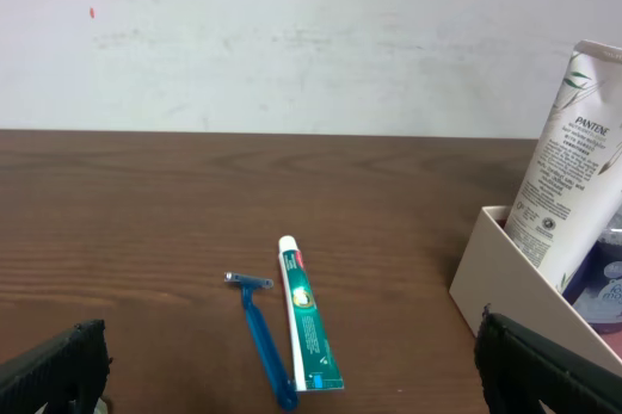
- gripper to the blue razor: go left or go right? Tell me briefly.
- Left, I think.
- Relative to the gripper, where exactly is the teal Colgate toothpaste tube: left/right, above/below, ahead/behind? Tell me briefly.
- It needs 2.3 cm right, 14.7 cm down and 11.2 cm forward.
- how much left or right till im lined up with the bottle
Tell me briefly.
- 23.7 cm right, approximately.
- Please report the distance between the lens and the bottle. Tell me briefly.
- That's 27.2 cm.
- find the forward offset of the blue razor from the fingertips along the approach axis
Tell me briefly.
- Around 19.8 cm forward.
